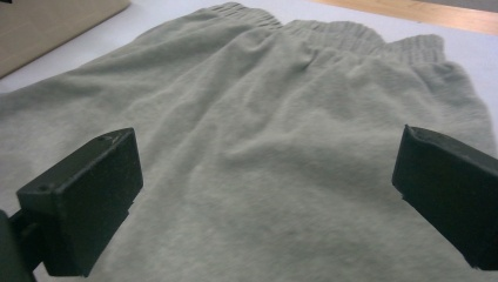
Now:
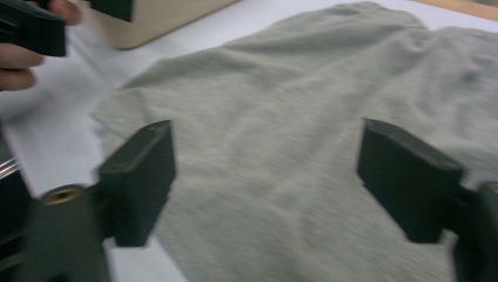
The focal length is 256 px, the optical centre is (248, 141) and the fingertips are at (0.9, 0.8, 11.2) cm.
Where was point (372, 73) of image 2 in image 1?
[209, 79]
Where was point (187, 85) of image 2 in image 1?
[30, 119]
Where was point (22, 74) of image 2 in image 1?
out of view
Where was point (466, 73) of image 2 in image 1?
[295, 66]
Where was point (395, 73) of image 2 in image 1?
[239, 74]
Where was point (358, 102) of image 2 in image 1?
[197, 111]
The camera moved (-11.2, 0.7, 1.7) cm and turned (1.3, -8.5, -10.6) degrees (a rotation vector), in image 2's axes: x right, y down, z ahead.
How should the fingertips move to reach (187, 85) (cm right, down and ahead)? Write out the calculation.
In image 1: (30, 119)
Lens distortion: small
Corrected for the turn = (30, 119) rotated by (-1.3, 8.5, 10.6) degrees = (95, 94)
Disparity in x = 95 − 187 = -92 px
Pixels from centre = 95 − 248 = -153 px
Depth = (focal length × move right − pixels from centre × move ahead) / disparity = (256 × (-11.2) − (-153) × 1.7) / (-92) = (-2867.2 − (-260.1)) / (-92) = -2607.1 / (-92) = 28.3 cm
Right of the camera = (x − centre x) × depth / focal length = (187 − 248) × 28.3 / 256 = -6.7 cm
Down from the camera = (y − centre y) × depth / focal length = (85 − 141) × 28.3 / 256 = -6.2 cm
Offset = (right, down, depth) − fingertips = (-6.7, -6.2, 28.3) − (0.9, 0.8, 11.2) = (-7.6, -7.0, 17.1) cm
Would the fingertips close on that exact spot? no
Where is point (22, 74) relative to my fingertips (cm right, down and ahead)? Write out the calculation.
In image 1: out of view, so can't triangulate
Depth ≈ 23.3 cm
Right of the camera ≈ -20.7 cm
Down from the camera ≈ -6.2 cm
Offset = (right, down, depth) − fingertips = (-20.7, -6.2, 23.3) − (0.9, 0.8, 11.2) = (-21.6, -7.0, 12.1) cm
Would the fingertips close on that exact spot? no
